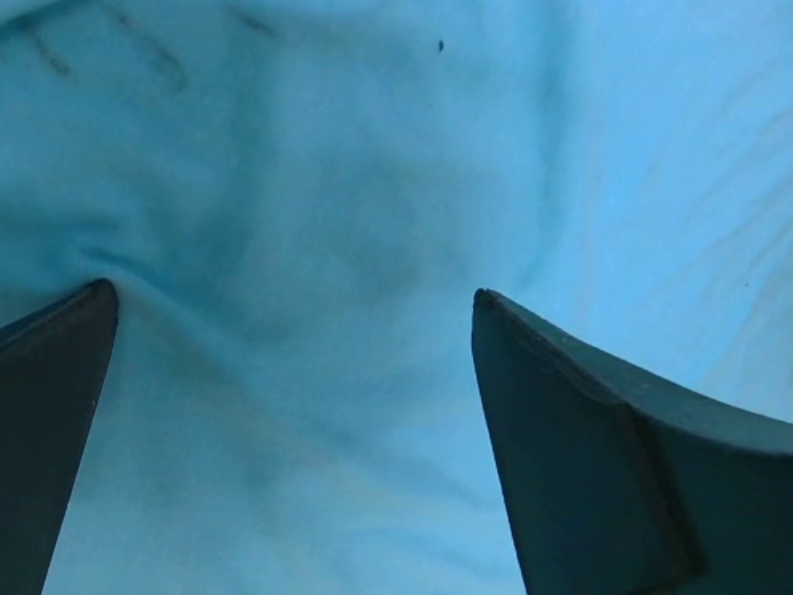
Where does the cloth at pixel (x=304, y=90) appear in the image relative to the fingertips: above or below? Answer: above
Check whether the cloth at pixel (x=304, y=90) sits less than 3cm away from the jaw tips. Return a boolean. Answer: false
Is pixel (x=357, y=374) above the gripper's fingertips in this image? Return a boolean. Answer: false
